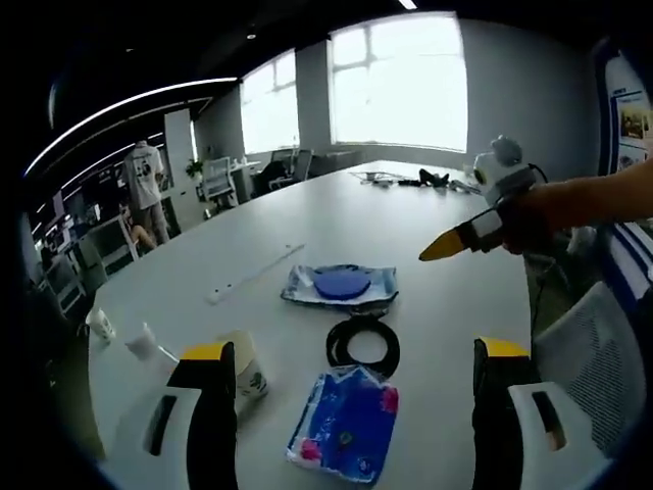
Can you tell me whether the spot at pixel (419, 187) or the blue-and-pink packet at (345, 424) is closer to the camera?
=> Pretty sure it's the blue-and-pink packet at (345, 424).
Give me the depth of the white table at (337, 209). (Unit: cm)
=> Around 79.6 centimeters.
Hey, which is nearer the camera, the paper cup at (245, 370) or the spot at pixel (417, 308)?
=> The closer one is the paper cup at (245, 370).
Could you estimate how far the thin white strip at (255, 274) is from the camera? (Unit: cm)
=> 47.0 centimeters or so.
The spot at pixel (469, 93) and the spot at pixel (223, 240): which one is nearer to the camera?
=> The nearer one is the spot at pixel (223, 240).
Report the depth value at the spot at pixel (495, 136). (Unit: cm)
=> The depth is 148.5 centimeters.
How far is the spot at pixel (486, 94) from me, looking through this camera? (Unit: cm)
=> 132.1 centimeters, roughly.
